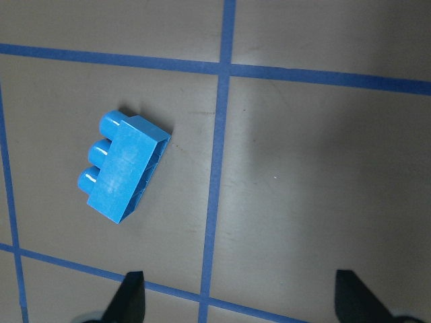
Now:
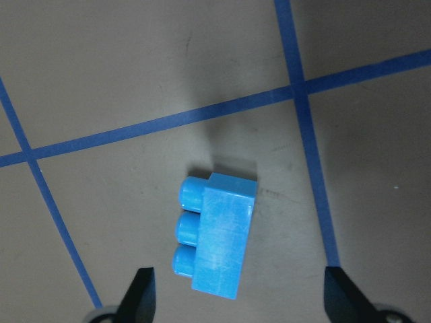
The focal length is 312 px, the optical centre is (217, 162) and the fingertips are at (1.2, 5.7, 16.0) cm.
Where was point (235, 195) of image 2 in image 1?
[142, 134]
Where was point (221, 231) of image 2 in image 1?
[123, 161]
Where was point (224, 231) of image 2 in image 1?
[125, 163]
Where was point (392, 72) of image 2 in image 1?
[298, 80]
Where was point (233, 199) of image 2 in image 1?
[140, 137]
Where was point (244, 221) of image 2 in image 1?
[145, 159]
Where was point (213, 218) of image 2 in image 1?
[121, 148]
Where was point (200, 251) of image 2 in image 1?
[102, 173]
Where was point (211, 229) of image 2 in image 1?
[116, 157]
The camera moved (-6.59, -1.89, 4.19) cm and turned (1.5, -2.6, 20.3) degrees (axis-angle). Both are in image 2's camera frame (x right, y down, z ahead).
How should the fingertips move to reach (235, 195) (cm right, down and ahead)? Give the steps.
Same point in image 1: (142, 134)
Lens distortion: small
Without the rotation = (142, 134) rotated by (-1.5, 2.6, -20.3) degrees = (153, 167)
Disparity in x = 153 - 235 = -82 px
Pixels from centre = 153 - 217 = -64 px
Depth = (focal length * move right - pixels from centre * move ahead) / disparity = (312 * (-6.59) - (-64) * 4.19) / (-82) = (-2056.08 - (-268.16)) / (-82) = -1787.92 / (-82) = 21.8 cm
Right of the camera = (x - centre x) * depth / focal length = (235 - 217) * 21.8 / 312 = 1.3 cm
Down from the camera = (y - centre y) * depth / focal length = (195 - 162) * 21.8 / 312 = 2.3 cm
From the fingertips = (right, down, depth) - fingertips = (1.3, 2.3, 21.8) - (1.2, 5.7, 16.0) = (0.1, -3.4, 5.8) cm
Is that point where the fingertips would close? no
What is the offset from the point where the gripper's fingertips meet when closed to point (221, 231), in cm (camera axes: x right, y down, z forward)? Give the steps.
Same point in image 1: (123, 161)
Lens distortion: small
Without the rotation = (123, 161) rotated by (-1.5, 2.6, -20.3) degrees = (145, 199)
Disparity in x = 145 - 221 = -76 px
Pixels from centre = 145 - 217 = -72 px
Depth = (focal length * move right - pixels from centre * move ahead) / disparity = (312 * (-6.59) - (-72) * 4.19) / (-76) = (-2056.08 - (-301.68)) / (-76) = -1754.4 / (-76) = 23.1 cm
Right of the camera = (x - centre x) * depth / focal length = (221 - 217) * 23.1 / 312 = 0.3 cm
Down from the camera = (y - centre y) * depth / focal length = (231 - 162) * 23.1 / 312 = 5.1 cm
From the fingertips = (right, down, depth) - fingertips = (0.3, 5.1, 23.1) - (1.2, 5.7, 16.0) = (-0.9, -0.6, 7.1) cm
Is that point where the fingertips would close? no
